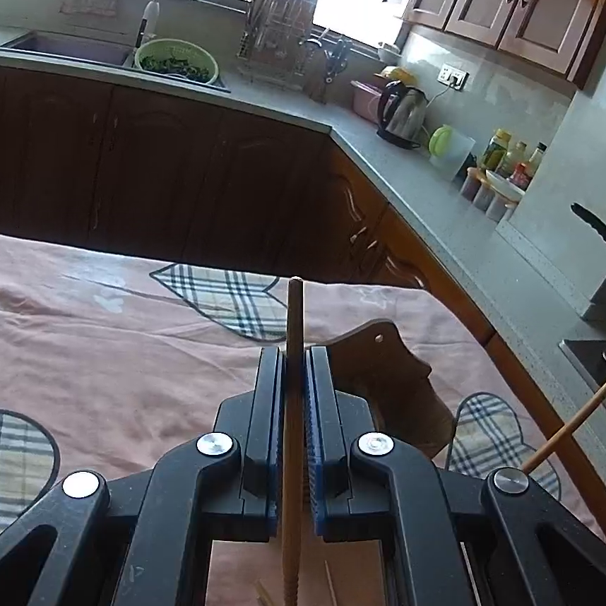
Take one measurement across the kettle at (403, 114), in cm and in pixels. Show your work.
Real size: about 18.0 cm
Edges: (377, 107), (423, 120)
Apparent size = sqrt((423 - 377)^2 + (120 - 107)^2) = 48 px
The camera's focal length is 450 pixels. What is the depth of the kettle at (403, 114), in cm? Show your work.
Distance from the camera = focal length * real size / apparent size = 450 * 18.0 / 48 = 168.8 cm
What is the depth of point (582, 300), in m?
0.90
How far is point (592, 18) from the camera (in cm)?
83.8
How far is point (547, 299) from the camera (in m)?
0.88
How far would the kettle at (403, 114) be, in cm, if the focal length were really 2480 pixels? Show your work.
Distance from the camera = focal length * real size / apparent size = 2480 * 18.0 / 48 = 930.0 cm
